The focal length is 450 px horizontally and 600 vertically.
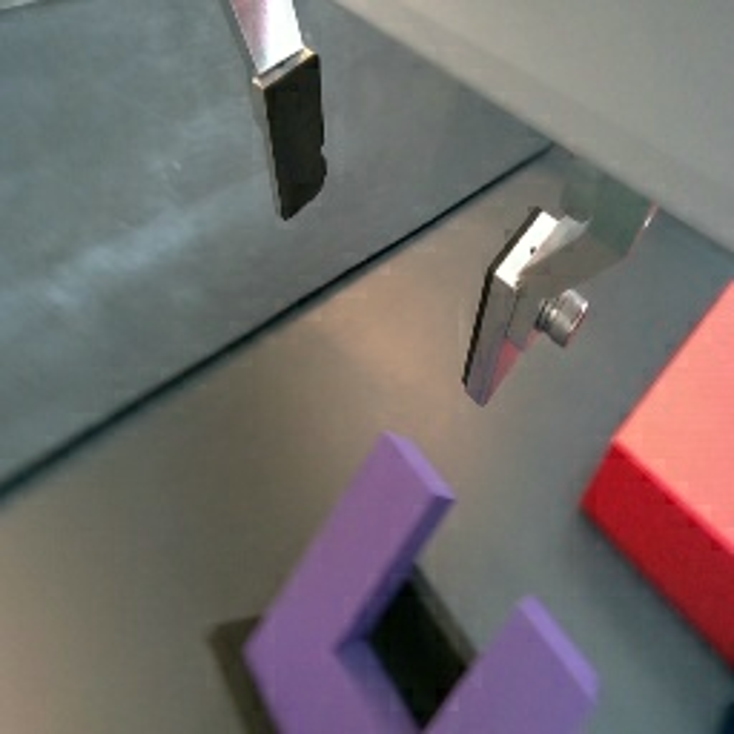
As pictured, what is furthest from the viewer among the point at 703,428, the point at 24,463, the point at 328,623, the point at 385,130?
the point at 385,130

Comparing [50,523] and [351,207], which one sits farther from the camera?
[351,207]

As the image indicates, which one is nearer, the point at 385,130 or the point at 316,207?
the point at 316,207

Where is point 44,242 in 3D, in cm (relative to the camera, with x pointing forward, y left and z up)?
(28.2, 20.0, 5.9)

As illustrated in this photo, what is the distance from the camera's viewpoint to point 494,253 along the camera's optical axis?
41.0 centimetres

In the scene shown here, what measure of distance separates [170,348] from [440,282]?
220 millimetres

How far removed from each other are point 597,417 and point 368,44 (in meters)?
0.31

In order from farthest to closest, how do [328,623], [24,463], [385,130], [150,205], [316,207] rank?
[385,130], [316,207], [150,205], [24,463], [328,623]

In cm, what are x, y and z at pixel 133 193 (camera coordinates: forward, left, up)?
(30.7, 15.6, 9.0)

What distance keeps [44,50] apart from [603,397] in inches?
16.61

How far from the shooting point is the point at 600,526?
0.875 ft

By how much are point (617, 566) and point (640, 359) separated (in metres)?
0.14

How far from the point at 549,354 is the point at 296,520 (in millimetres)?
215

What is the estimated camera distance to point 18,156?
0.915 ft

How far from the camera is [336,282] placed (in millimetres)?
382

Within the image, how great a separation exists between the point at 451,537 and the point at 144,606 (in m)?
0.17

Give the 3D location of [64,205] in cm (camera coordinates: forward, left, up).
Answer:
(28.8, 19.1, 7.9)

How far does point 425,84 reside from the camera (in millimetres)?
433

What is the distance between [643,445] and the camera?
23.7 cm

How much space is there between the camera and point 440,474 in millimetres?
287

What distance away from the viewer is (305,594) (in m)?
0.19

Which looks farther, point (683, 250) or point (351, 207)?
point (683, 250)

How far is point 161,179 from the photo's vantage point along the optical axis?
0.32 m
